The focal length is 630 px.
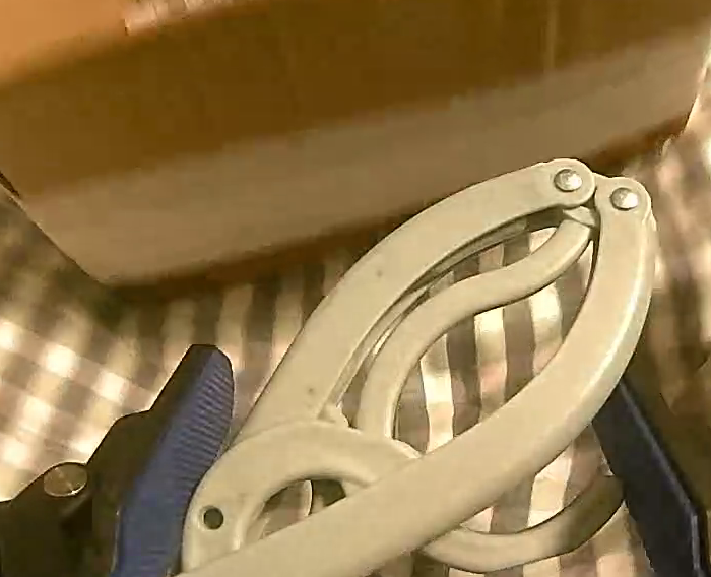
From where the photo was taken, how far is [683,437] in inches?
3.29

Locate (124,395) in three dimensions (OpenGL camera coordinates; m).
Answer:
(-0.071, -0.035, -0.183)

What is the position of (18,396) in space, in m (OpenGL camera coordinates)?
(-0.103, -0.036, -0.170)

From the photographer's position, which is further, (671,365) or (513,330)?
(513,330)

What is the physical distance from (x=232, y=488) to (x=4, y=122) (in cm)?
11.3

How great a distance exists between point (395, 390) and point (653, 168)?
0.469 feet

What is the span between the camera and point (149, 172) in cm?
16.8

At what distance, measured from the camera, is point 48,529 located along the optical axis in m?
0.069

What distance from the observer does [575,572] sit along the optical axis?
128mm

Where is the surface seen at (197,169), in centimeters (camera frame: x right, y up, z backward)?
(-4.5, 3.2, -17.0)

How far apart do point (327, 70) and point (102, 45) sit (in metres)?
0.056

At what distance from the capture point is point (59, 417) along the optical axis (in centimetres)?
17.3

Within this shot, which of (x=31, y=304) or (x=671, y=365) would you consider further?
(x=31, y=304)

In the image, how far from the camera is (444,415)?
0.174 m

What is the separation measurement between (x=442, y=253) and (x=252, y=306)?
0.337 ft

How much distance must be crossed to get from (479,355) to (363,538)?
103 mm

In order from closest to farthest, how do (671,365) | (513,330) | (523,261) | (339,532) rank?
1. (339,532)
2. (523,261)
3. (671,365)
4. (513,330)

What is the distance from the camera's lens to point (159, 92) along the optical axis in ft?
0.473

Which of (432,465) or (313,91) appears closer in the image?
(432,465)

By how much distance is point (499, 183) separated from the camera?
4.53 inches

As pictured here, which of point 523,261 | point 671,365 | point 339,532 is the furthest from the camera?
point 671,365

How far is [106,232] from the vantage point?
0.186 meters

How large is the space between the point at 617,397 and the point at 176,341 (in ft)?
0.469
